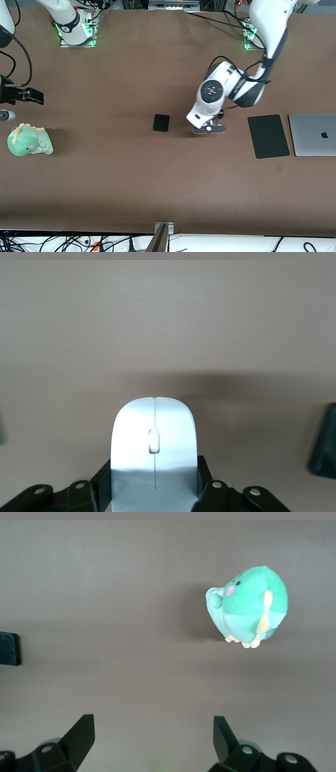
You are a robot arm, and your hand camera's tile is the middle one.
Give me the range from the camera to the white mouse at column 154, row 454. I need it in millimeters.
I'd say 136 mm.
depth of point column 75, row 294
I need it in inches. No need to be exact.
It's roughly 9 in from the lens.
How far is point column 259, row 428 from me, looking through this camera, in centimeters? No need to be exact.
Maybe 24 cm.
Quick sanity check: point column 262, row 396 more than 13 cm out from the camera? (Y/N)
Y
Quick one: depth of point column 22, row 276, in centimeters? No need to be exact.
Approximately 22 cm.
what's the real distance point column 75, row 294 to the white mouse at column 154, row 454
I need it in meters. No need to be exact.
Straight line: 0.19 m.
